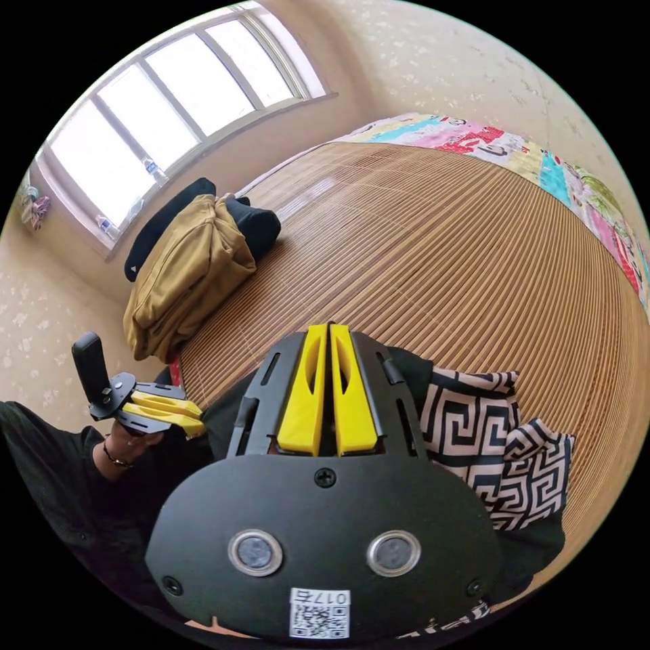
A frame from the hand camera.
What's nearer the camera in this picture, the spot at pixel (401,295) or the spot at pixel (395,245)?
the spot at pixel (401,295)
Which object has the greater depth, the spot at pixel (297,256) or the slatted mat @ (440,258)?
The spot at pixel (297,256) is more distant.
what depth is the spot at pixel (203,388) at
I'd estimate 24.7 centimeters.
I want the one farther from the camera, the spot at pixel (396,322) or the spot at pixel (244,340).
That would be the spot at pixel (244,340).
What's the distance from my viewpoint to the spot at pixel (374,300)?
The camera is 21.5 centimeters from the spot at pixel (374,300).
What's the distance between the spot at pixel (374,300) and the slatted mat @ (440,258)?
About 11.0 centimeters, straight-line.
